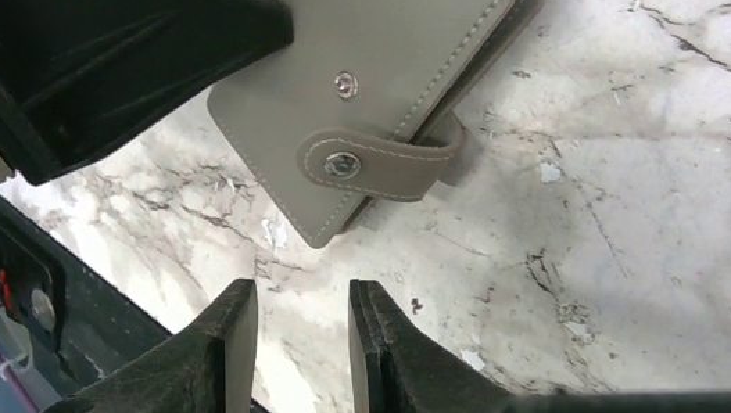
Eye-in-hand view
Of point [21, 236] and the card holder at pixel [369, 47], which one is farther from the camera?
point [21, 236]
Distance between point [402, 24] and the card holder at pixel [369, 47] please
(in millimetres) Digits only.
13
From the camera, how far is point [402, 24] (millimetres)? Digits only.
162
